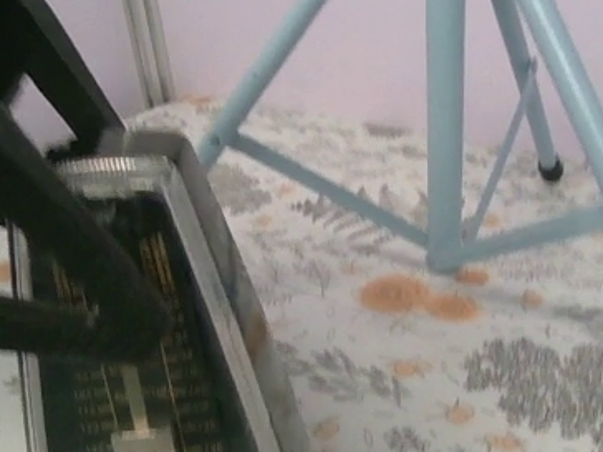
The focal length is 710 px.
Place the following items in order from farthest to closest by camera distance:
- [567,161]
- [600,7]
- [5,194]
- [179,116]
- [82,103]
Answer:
[179,116] > [567,161] > [600,7] > [82,103] > [5,194]

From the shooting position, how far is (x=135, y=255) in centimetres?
16.2

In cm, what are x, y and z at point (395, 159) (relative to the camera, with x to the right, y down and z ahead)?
(8.8, -6.1, 66.6)

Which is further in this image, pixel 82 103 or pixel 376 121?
pixel 376 121

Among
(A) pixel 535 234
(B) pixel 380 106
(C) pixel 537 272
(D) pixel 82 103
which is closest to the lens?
(D) pixel 82 103

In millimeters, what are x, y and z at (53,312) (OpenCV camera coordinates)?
(-52, 18, 152)

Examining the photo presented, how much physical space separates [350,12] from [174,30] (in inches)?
10.67

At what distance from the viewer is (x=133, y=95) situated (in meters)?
0.92

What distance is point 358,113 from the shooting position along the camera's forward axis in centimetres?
76.3

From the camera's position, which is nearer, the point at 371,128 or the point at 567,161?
the point at 567,161

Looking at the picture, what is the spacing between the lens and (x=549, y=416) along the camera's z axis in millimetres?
349

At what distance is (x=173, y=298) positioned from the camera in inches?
6.43

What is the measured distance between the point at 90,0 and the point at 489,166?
0.51 meters

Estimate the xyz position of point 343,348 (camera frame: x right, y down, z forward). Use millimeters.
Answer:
(25, 73, 418)

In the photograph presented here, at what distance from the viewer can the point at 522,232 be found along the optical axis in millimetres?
323

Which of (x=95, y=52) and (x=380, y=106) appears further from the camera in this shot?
(x=95, y=52)

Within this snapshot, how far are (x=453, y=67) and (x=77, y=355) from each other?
0.852 ft

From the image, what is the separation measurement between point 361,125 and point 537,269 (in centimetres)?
33.0

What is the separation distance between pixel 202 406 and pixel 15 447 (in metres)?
0.25

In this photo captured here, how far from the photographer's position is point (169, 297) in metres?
0.16

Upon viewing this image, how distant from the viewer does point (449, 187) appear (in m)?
0.39

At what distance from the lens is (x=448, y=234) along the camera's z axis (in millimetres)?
399

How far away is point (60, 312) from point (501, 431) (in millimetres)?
257
